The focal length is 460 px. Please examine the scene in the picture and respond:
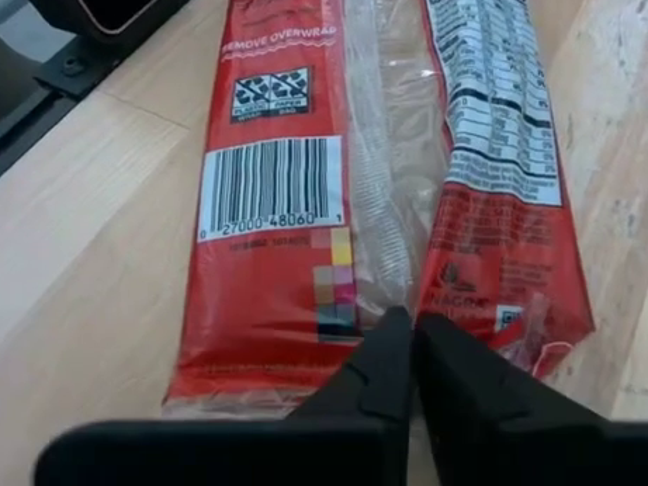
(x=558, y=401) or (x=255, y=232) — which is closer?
(x=558, y=401)

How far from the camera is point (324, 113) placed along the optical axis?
0.12 meters

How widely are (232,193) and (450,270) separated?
0.06 m

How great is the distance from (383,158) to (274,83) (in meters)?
0.04

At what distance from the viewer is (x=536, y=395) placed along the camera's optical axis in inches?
2.44

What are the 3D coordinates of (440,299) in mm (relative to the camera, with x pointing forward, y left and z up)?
(102, -27, -13)

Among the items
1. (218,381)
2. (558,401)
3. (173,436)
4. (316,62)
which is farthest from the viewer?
(316,62)

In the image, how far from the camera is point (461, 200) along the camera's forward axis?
108 mm

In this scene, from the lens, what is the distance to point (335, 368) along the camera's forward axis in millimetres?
103

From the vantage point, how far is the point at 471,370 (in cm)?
7.1

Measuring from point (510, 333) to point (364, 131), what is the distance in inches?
2.53

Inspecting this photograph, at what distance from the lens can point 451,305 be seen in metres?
0.10

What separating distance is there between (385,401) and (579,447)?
0.03 m

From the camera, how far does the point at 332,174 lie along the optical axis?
0.12 metres

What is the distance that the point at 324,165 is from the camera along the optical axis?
11.9cm

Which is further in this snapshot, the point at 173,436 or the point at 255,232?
the point at 255,232

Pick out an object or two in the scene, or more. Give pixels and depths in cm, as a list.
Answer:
- red food packet (385, 176): 11.8 cm

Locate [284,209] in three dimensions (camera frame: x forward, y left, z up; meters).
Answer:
(0.115, 0.010, 0.008)
